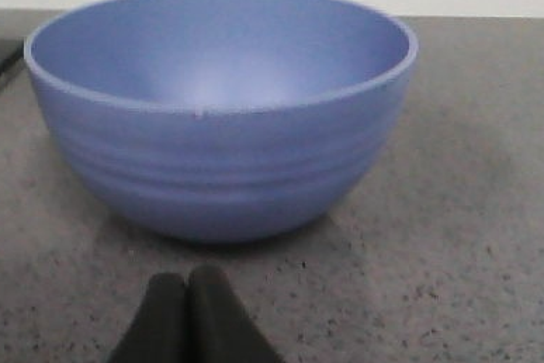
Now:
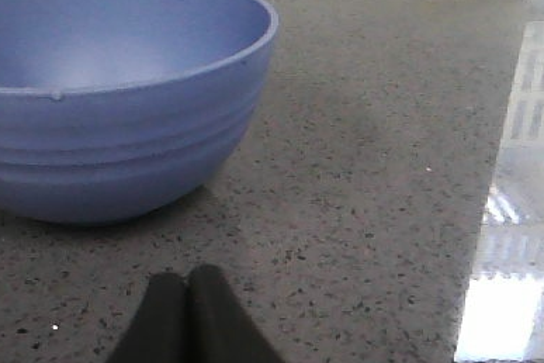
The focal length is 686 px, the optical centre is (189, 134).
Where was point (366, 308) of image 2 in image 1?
[505, 355]
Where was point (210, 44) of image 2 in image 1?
[339, 67]
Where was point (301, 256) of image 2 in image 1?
[433, 294]
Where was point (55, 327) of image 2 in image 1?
hidden
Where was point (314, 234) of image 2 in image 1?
[446, 270]
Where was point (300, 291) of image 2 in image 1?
[433, 332]
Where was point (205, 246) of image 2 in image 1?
[331, 275]
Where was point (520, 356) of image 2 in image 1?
out of view
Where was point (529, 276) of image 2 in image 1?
out of view
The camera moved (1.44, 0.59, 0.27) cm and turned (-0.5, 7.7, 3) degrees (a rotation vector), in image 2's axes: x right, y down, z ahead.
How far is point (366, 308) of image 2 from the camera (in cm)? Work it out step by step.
Match in image 1: (505, 355)
Lens distortion: small
With the camera's turn undone = (505, 355) rotated by (0.5, -7.7, -3) degrees = (409, 324)
Shift in x = 409 - 366 = 43 px
Pixels from centre = 409 - 189 = 220 px
Depth = (focal length × move right - pixels from centre × move ahead) / shift = (686 × 1.44 - 220 × 0.27) / 43 = (987.84 - 59.4) / 43 = 928.44 / 43 = 21.6 cm
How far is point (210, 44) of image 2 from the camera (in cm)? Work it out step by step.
Match in image 1: (339, 67)
Lens distortion: small
With the camera's turn undone = (339, 67) rotated by (0.5, -7.7, -3) degrees = (241, 57)
Shift in x = 241 - 210 = 31 px
Pixels from centre = 241 - 189 = 52 px
Depth = (focal length × move right - pixels from centre × move ahead) / shift = (686 × 1.44 - 52 × 0.27) / 31 = (987.84 - 14.04) / 31 = 973.8 / 31 = 31.4 cm
